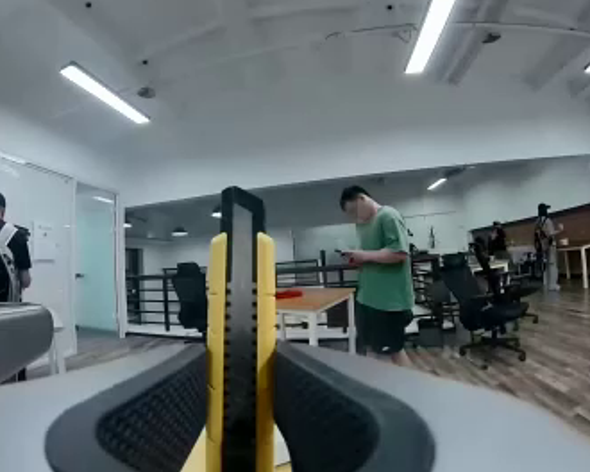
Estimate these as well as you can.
Quick one: the surface at column 263, row 186 nearer the lens than the green shirt at column 381, row 278? Return a boolean. False
What distance is the surface at column 190, row 84 from the camera at, in m? 3.30 m
i need the depth for the surface at column 88, row 117
Measure in m. 2.99 m
Range to the surface at column 269, row 151, in m? 3.74 m
